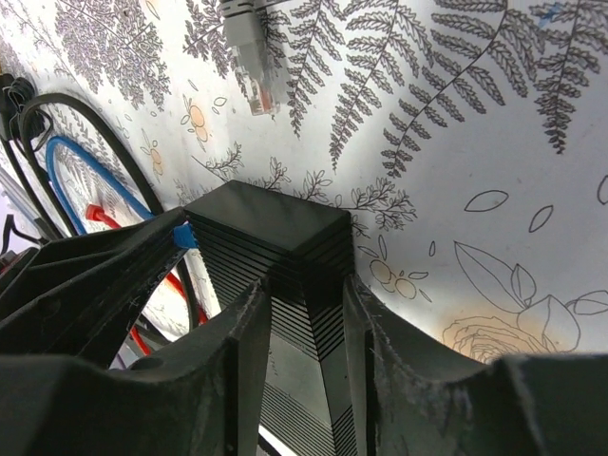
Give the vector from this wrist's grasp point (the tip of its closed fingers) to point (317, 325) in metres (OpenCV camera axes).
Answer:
(0.004, 0.015, -0.002)

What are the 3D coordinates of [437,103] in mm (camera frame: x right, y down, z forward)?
(33, -31, 102)

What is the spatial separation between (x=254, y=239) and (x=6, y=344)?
0.107 m

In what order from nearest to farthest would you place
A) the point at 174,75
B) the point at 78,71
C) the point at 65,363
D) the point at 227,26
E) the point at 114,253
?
the point at 65,363
the point at 227,26
the point at 174,75
the point at 114,253
the point at 78,71

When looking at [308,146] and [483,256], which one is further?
[308,146]

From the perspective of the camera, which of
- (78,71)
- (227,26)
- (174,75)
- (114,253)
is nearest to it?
(227,26)

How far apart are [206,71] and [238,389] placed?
12.3cm

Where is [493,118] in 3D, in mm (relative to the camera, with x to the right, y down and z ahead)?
(44, -25, 94)

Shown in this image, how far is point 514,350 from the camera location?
0.120 m

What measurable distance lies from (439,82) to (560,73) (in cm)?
2.6

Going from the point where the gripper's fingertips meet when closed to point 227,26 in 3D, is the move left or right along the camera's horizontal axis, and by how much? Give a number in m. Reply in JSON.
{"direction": "left", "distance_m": 0.024}

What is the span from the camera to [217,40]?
5.88 inches

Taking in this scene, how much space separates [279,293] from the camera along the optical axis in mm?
147

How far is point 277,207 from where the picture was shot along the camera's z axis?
0.507 ft

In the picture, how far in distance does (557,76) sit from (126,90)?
0.204 metres

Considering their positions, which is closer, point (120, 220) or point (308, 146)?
point (308, 146)

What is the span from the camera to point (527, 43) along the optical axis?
0.083 meters

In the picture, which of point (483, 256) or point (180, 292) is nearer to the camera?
point (483, 256)

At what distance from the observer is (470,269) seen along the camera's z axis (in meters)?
0.118

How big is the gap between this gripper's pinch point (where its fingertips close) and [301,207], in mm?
28

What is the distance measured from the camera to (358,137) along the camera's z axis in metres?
0.125

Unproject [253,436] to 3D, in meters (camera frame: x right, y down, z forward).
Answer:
(-0.014, 0.058, 0.113)

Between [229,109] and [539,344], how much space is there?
0.440 ft

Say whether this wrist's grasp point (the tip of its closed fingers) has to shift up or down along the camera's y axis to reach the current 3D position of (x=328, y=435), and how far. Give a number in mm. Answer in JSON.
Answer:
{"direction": "down", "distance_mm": 72}

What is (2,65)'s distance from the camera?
0.368m

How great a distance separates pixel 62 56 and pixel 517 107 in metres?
0.276

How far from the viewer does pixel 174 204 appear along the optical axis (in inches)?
9.57
